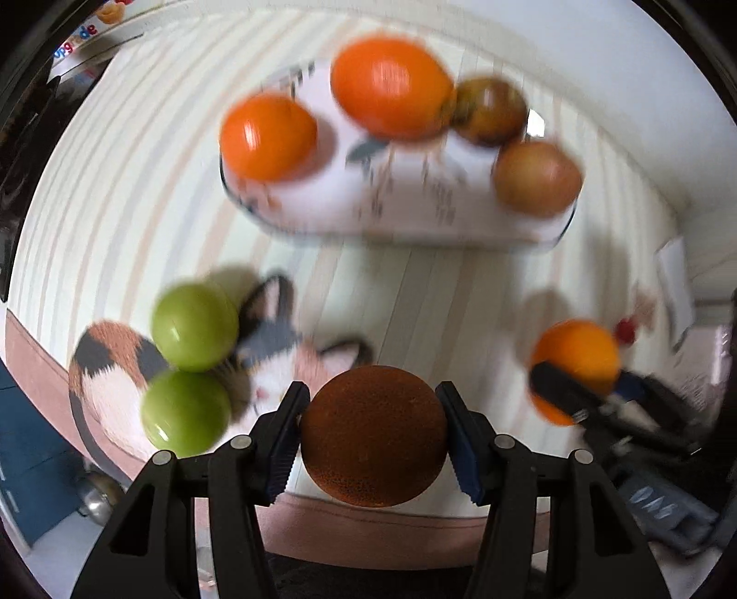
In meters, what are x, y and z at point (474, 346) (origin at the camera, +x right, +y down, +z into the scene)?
(0.075, 0.024, 0.194)

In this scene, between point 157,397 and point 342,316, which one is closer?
point 157,397

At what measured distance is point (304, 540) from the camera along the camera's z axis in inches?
6.86

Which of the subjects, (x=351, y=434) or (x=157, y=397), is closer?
(x=351, y=434)

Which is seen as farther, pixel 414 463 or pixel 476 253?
pixel 476 253

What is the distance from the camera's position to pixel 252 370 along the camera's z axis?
0.580 feet

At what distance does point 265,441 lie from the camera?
0.257ft

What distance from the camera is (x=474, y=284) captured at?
0.639 feet

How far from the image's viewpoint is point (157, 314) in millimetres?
123

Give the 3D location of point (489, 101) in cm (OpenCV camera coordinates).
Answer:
(7.8, -13.8, 13.4)

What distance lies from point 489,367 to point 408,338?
6.8cm

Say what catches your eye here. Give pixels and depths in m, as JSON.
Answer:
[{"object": "cat-shaped mat", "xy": [277, 364], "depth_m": 0.179}, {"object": "dark brown round fruit", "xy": [373, 436], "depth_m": 0.083}, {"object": "white patterned plate", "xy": [415, 208], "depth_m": 0.183}]

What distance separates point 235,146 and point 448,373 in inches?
7.91

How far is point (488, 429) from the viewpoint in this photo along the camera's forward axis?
3.33 inches

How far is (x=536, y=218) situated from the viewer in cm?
17.0

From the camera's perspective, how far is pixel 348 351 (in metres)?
0.18

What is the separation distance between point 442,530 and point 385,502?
6.84 inches

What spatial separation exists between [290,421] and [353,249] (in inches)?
4.94
